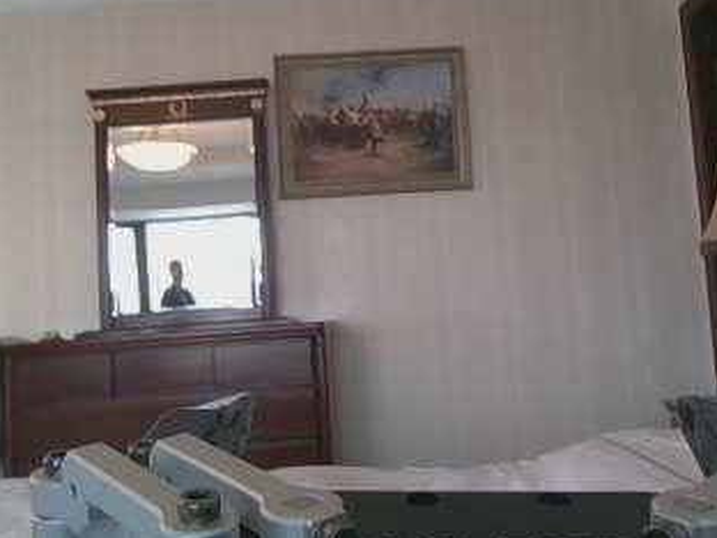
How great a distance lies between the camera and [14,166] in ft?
12.60

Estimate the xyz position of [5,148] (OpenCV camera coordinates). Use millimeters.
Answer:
(-1471, -512, 3845)

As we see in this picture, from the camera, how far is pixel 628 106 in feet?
12.27

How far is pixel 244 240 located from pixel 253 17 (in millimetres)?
961

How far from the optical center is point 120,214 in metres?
3.78

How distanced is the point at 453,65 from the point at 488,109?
239mm

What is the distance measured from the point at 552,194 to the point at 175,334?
162.7 centimetres

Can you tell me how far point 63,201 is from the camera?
12.553 ft

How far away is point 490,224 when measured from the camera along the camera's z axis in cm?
374.8

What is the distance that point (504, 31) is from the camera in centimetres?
378.2

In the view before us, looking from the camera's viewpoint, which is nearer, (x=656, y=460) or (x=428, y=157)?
(x=656, y=460)

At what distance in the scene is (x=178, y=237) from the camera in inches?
148.42

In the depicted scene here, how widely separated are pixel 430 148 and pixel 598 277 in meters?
0.89

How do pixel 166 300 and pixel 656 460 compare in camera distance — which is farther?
pixel 166 300

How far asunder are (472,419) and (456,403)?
0.09m

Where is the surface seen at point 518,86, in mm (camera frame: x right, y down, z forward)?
(684, -784, 3767)

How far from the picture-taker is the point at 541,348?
12.190 ft

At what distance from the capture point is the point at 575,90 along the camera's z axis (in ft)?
12.32

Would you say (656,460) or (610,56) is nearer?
(656,460)

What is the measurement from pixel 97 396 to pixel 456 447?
4.638ft

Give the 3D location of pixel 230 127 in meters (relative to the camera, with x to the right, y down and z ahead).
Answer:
(-0.527, -0.596, 3.774)
